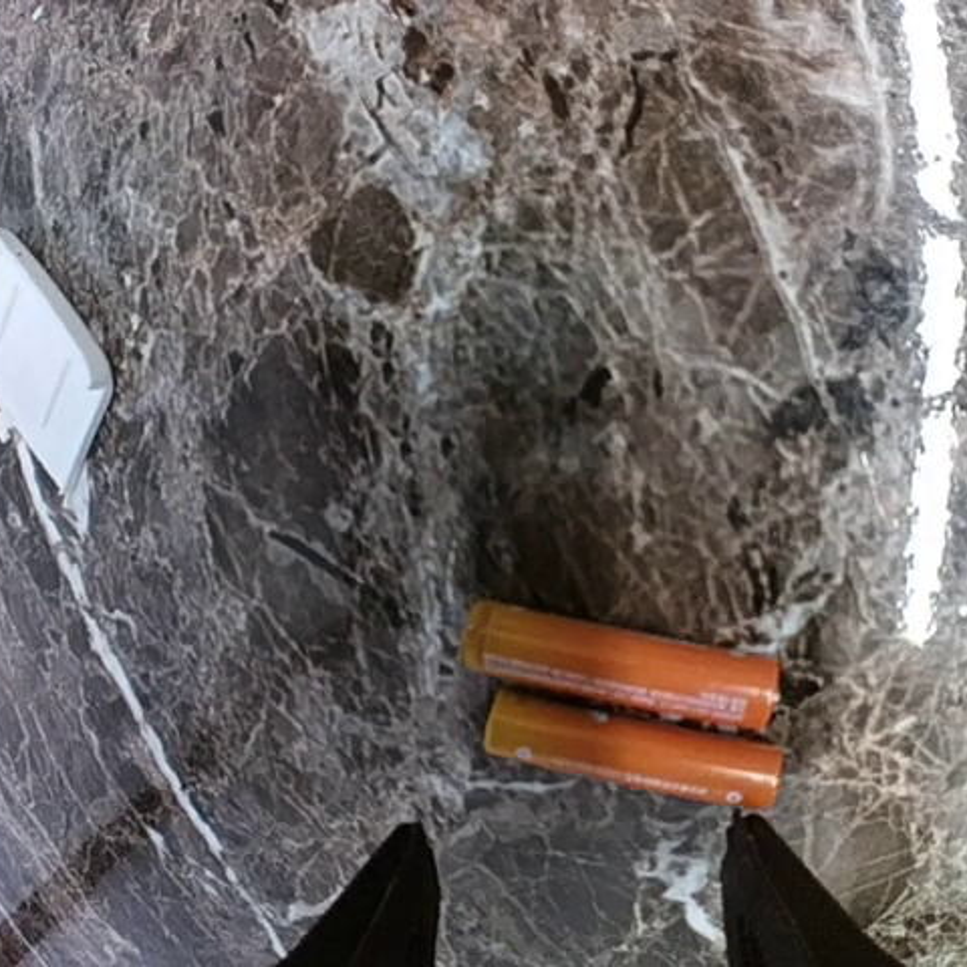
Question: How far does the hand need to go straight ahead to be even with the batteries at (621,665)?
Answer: 0.8 centimetres

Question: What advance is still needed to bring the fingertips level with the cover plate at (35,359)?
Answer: 4.4 centimetres

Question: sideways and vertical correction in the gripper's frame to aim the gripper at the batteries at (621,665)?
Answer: 0.5 centimetres to the right, then 3.0 centimetres up

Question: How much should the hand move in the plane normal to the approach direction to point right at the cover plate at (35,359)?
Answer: 10.6 centimetres to the left, then 6.6 centimetres up

